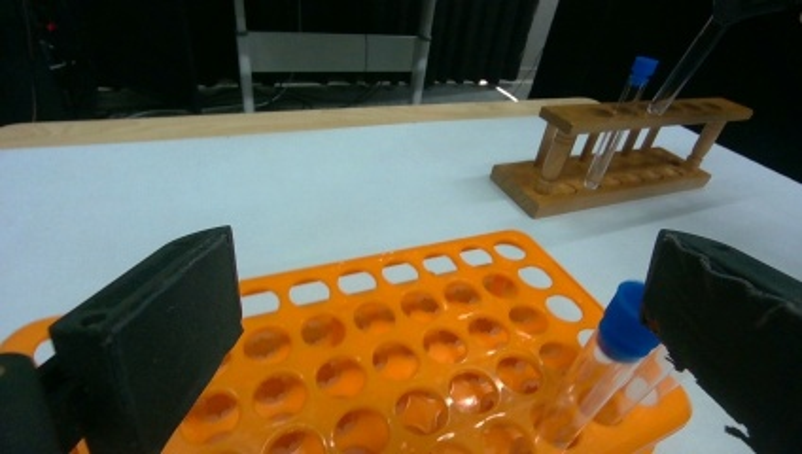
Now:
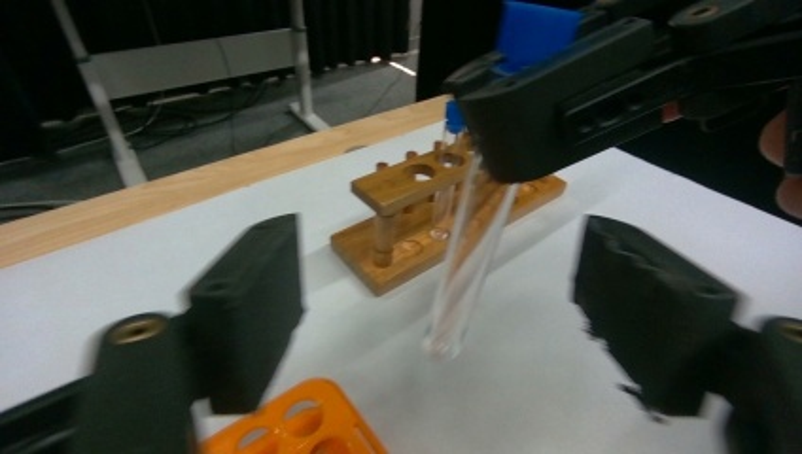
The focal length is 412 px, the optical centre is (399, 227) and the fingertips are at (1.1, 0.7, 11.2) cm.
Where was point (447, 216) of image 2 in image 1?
[600, 172]
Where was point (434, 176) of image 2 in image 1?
[613, 117]
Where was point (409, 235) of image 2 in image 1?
[566, 179]
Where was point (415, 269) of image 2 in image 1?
[569, 205]
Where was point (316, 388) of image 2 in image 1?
[517, 236]
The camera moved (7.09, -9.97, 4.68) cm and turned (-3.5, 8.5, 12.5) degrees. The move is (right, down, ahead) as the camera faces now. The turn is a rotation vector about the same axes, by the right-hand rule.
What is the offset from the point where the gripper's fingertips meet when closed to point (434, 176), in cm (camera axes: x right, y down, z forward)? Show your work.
Same point in image 1: (613, 117)
Lens distortion: small
Without the rotation = (613, 117) rotated by (3.5, -8.5, -12.5) degrees = (515, 61)
Parallax in y = 61 − 176 = -115 px
Pixels from centre = 61 − 227 = -166 px
Depth = (focal length × move down − pixels from centre × move ahead) / parallax = (412 × (-9.97) − (-166) × 4.68) / (-115) = (-4107.64 − (-776.88)) / (-115) = -3330.76 / (-115) = 29.0 cm
Right of the camera = (x − centre x) × depth / focal length = (434 − 399) × 29.0 / 412 = 2.5 cm
Down from the camera = (y − centre y) × depth / focal length = (176 − 227) × 29.0 / 412 = -3.6 cm
Offset = (right, down, depth) − fingertips = (2.5, -3.6, 29.0) − (1.1, 0.7, 11.2) = (1.4, -4.3, 17.8) cm
Between the fingers? no
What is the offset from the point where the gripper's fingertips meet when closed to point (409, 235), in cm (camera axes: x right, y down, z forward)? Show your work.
Same point in image 1: (566, 179)
Lens distortion: small
Without the rotation = (566, 179) rotated by (3.5, -8.5, -12.5) degrees = (484, 129)
Parallax in y = 129 − 235 = -106 px
Pixels from centre = 129 − 227 = -98 px
Depth = (focal length × move down − pixels from centre × move ahead) / parallax = (412 × (-9.97) − (-98) × 4.68) / (-106) = (-4107.64 − (-458.64)) / (-106) = -3649 / (-106) = 34.4 cm
Right of the camera = (x − centre x) × depth / focal length = (409 − 399) × 34.4 / 412 = 0.8 cm
Down from the camera = (y − centre y) × depth / focal length = (235 − 227) × 34.4 / 412 = 0.7 cm
Offset = (right, down, depth) − fingertips = (0.8, 0.7, 34.4) − (1.1, 0.7, 11.2) = (-0.3, 0.0, 23.2) cm
Between the fingers? no
